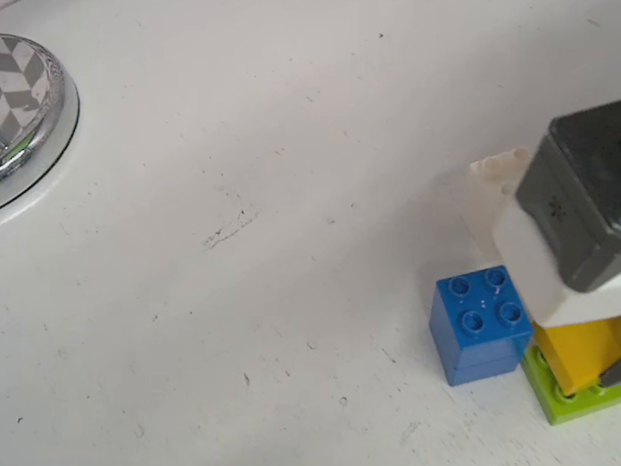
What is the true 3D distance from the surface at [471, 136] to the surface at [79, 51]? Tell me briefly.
Best guess: 263 mm.
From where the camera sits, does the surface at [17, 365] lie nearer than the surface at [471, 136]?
Yep
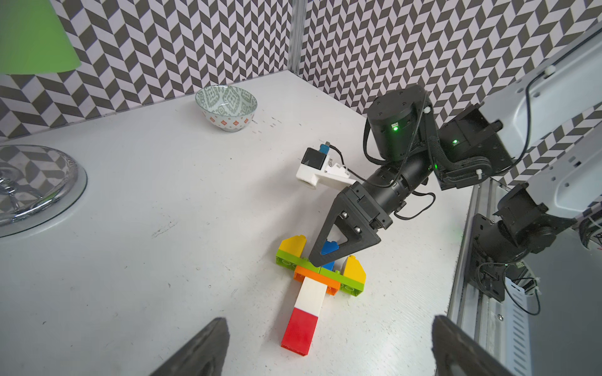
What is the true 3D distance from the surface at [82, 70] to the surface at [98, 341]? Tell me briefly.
Best guess: 403 mm.
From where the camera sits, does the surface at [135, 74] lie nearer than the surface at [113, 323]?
Nope
